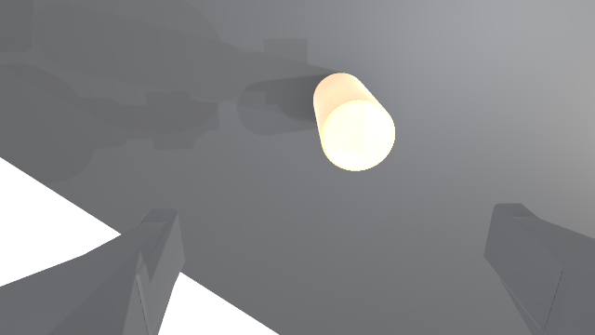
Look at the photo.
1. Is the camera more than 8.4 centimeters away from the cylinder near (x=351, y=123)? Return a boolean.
true
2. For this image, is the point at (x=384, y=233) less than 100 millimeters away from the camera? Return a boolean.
false
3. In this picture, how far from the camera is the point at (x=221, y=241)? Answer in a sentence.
Measured from the camera, the point at (x=221, y=241) is 30.7 centimeters away.
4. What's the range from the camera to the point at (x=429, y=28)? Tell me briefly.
The point at (x=429, y=28) is at a depth of 24.3 centimeters.
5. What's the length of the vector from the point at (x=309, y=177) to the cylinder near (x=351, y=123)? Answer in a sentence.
The segment joining the point at (x=309, y=177) and the cylinder near (x=351, y=123) has a length of 10.8 centimeters.
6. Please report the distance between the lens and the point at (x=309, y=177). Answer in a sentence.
Relative to the camera, the point at (x=309, y=177) sits at a depth of 28.4 centimeters.
